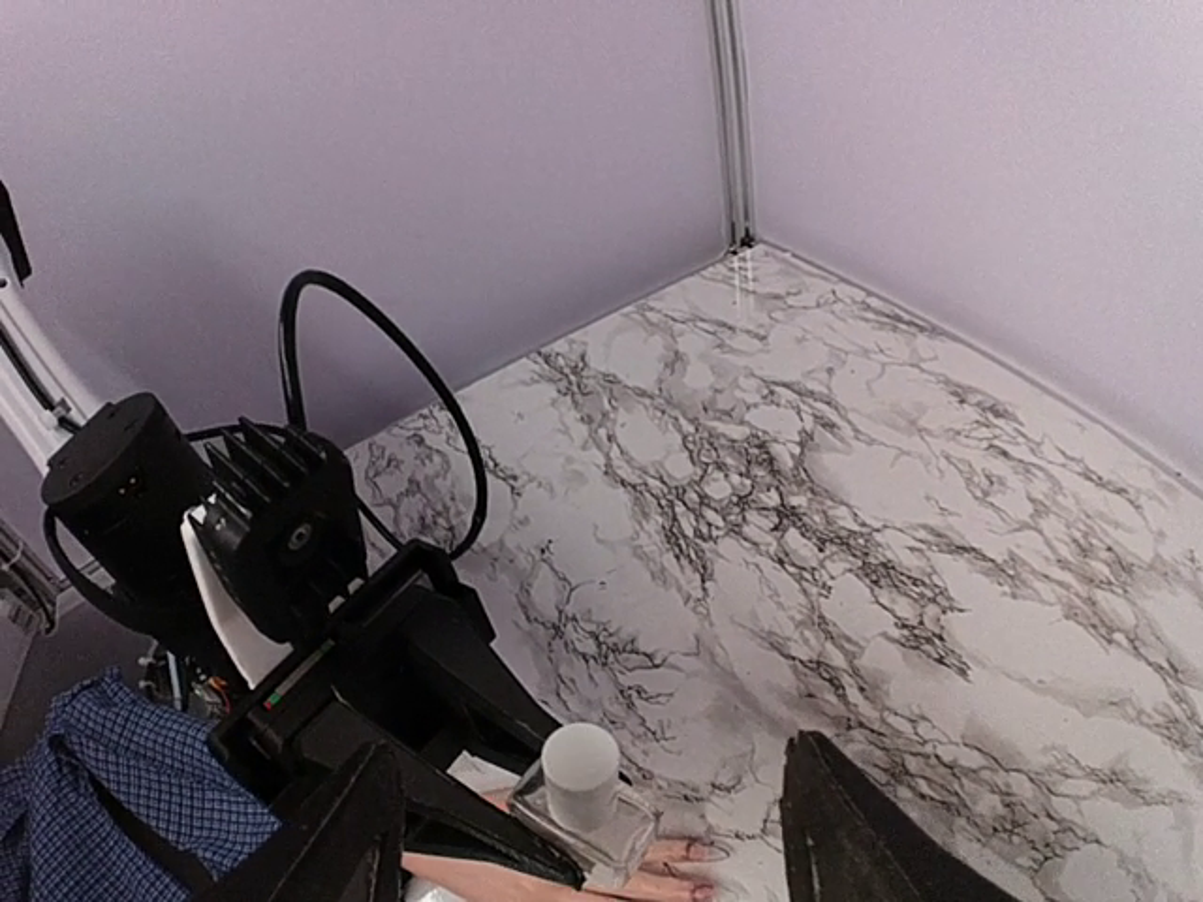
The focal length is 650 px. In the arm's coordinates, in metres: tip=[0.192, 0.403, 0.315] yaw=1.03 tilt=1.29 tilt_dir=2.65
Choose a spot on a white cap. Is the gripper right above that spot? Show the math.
White cap: pixel (583, 756)
Spot straight below the gripper: (634, 845)
Offset right in the picture ~ -0.006 m
Offset up in the picture ~ 0.012 m
Picture right, in the arm's axes = (cos(yaw), sin(yaw)) = (cos(1.03), sin(1.03)) = (0.515, 0.857)
Picture up, in the arm's axes = (-sin(yaw), cos(yaw)) = (-0.857, 0.515)
Move = offset right * picture right + offset up * picture up = -0.006 * (0.515, 0.857) + 0.012 * (-0.857, 0.515) = (-0.013, 0.001) m
New position = tip + move = (0.192, 0.403) + (-0.013, 0.001) = (0.179, 0.404) m
Distance to move = sqrt((-0.013)**2 + 0.001**2) = 0.013 m
Lined up (within 0.02 m)? 0.013 < 0.02, so yes
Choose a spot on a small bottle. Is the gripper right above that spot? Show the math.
Small bottle: pixel (574, 799)
Spot straight below the gripper: (634, 845)
Offset right in the picture ~ -0.009 m
Offset up in the picture ~ 0.005 m
Picture right, in the arm's axes = (cos(yaw), sin(yaw)) = (cos(1.03), sin(1.03)) = (0.515, 0.857)
Picture up, in the arm's axes = (-sin(yaw), cos(yaw)) = (-0.857, 0.515)
Move = offset right * picture right + offset up * picture up = -0.009 * (0.515, 0.857) + 0.005 * (-0.857, 0.515) = (-0.009, -0.005) m
New position = tip + move = (0.192, 0.403) + (-0.009, -0.005) = (0.183, 0.398) m
Distance to move = sqrt((-0.009)**2 + (-0.005)**2) = 0.010 m
Lined up (within 0.02 m)? 0.010 < 0.02, so yes
